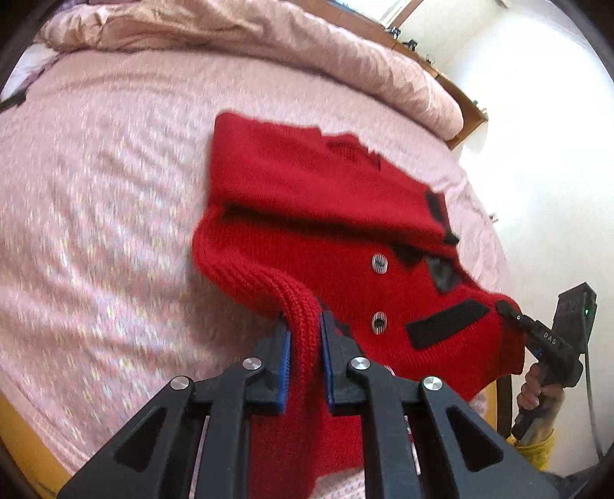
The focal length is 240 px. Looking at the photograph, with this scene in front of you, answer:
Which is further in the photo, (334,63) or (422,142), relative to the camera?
(422,142)

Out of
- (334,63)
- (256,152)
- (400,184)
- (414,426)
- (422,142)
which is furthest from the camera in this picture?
(422,142)

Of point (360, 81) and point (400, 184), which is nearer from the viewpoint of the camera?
point (400, 184)

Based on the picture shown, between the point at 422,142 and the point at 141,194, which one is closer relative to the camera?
the point at 141,194

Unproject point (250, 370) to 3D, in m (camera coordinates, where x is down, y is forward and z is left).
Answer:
(0.040, 0.075, 0.020)

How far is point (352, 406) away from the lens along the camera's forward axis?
6.7cm

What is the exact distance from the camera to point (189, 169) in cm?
22.4

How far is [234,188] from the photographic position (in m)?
0.20

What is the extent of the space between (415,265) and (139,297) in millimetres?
330

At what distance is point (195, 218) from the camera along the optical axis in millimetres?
206

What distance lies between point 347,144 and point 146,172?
29.6cm

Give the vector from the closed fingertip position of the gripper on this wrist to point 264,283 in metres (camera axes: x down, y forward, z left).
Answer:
(-0.021, -0.006, 0.022)

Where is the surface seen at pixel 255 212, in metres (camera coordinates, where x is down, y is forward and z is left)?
(-0.043, 0.216, 0.049)

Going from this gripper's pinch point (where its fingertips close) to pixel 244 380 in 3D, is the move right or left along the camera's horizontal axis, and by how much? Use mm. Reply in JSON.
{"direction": "left", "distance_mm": 21}

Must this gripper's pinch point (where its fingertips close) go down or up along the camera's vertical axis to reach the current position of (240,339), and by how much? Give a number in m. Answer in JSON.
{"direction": "down", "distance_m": 0.032}

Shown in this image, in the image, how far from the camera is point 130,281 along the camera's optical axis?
0.512ft

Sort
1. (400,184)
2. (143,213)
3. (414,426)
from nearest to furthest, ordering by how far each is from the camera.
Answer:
(414,426)
(143,213)
(400,184)

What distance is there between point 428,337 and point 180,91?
19.97 inches

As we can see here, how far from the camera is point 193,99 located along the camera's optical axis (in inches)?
10.96

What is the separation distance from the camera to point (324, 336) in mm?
100

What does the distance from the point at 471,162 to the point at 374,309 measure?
209.4cm

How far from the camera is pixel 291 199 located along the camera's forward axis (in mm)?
225

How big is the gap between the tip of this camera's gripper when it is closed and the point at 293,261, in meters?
0.10

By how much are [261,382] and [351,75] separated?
0.76 m

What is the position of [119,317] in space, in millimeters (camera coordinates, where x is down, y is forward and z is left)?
(47, 138, 148)

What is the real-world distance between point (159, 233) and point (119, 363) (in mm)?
119

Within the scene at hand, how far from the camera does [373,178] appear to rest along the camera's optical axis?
319mm
